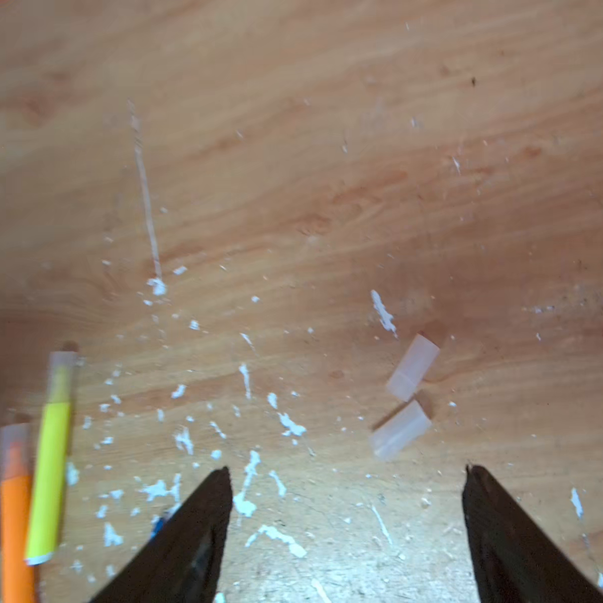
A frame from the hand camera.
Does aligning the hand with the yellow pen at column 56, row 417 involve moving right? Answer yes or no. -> no
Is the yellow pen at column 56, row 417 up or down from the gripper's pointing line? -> down
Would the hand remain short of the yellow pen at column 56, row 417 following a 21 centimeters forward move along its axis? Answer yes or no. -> no
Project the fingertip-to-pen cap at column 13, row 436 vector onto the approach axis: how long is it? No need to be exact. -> 12 centimeters
